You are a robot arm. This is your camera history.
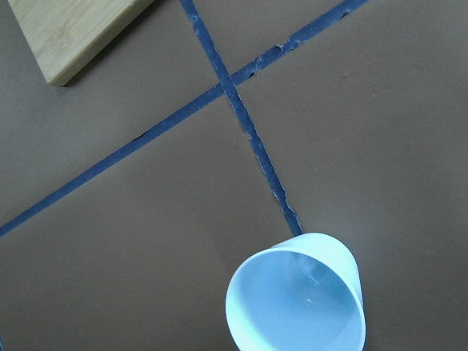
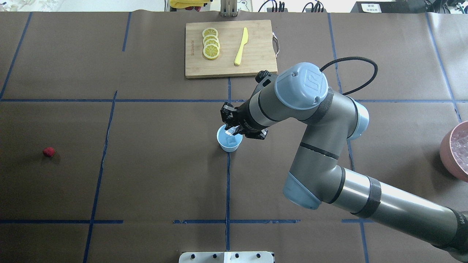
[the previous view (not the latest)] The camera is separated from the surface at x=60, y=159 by 0.372m.
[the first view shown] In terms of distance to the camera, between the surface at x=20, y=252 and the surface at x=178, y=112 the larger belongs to the surface at x=20, y=252.
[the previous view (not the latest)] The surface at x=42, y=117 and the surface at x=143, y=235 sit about 0.165m from each other.
